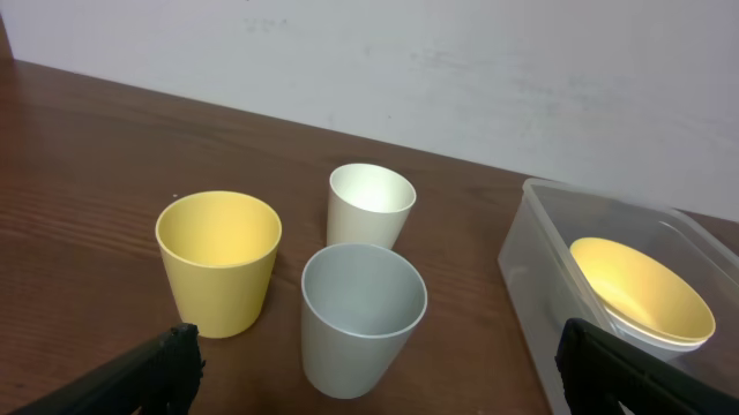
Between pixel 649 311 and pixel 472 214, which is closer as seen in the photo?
pixel 649 311

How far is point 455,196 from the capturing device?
51.1 centimetres

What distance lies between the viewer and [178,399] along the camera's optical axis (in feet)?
0.282

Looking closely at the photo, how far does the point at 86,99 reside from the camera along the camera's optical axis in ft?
1.652

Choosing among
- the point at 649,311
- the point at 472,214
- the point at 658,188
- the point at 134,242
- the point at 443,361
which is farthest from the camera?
the point at 658,188

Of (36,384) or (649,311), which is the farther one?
(649,311)

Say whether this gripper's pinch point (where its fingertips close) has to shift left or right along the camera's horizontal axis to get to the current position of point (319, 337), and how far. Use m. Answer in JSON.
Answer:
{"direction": "left", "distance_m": 0.029}

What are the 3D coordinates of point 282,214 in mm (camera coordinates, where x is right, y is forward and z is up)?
(-95, 397, -7)

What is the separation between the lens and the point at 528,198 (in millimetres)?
343

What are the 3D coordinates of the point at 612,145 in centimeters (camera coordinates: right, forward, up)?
(37.8, 58.5, 9.9)

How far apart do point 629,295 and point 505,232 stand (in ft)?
0.479

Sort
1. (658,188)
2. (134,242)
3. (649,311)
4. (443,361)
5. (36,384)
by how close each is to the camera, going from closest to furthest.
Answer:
(36,384) < (443,361) < (134,242) < (649,311) < (658,188)

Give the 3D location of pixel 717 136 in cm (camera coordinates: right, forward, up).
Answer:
(52.9, 56.9, 11.1)

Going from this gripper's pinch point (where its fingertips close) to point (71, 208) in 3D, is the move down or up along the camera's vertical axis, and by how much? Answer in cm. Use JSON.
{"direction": "up", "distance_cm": 3.4}

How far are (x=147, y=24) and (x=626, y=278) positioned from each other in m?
0.668

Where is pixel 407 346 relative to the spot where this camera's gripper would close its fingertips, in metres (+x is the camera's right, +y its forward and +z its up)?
(0.028, 0.201, -0.075)

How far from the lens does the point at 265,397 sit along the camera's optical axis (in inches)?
9.41

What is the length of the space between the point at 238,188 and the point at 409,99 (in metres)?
0.286

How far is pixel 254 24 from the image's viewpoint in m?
0.511

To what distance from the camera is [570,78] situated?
53.2 centimetres

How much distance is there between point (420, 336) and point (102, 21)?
1.947ft

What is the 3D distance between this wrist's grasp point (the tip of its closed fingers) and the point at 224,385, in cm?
19.0

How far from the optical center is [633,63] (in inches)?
20.35

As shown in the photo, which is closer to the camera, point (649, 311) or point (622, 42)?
point (649, 311)

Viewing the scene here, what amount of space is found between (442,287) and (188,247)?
0.225 metres

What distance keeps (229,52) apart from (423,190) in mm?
340

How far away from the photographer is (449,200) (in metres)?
0.501
